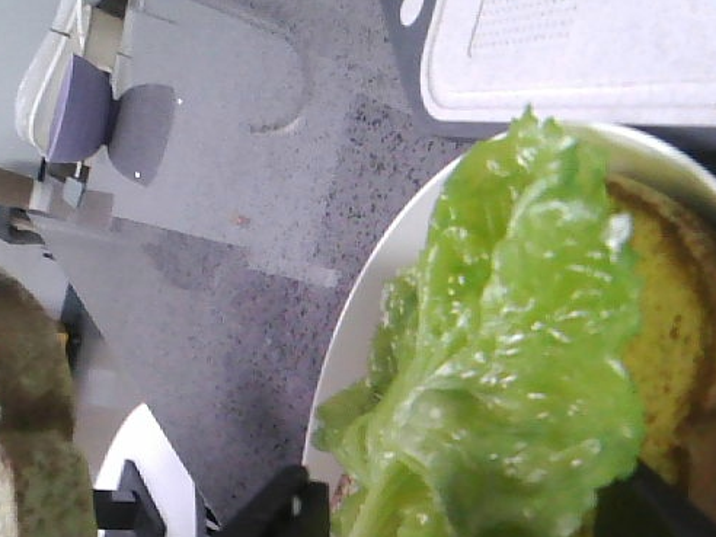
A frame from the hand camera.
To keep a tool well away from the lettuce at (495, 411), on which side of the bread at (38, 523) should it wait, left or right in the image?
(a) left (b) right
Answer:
a
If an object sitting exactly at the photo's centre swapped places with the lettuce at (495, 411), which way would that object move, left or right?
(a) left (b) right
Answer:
b
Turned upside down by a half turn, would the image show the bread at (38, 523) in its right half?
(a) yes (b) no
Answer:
a
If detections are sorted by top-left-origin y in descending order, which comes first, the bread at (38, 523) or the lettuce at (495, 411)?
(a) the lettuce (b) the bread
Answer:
b
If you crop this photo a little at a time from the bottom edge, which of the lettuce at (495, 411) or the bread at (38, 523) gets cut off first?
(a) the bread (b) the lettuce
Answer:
a
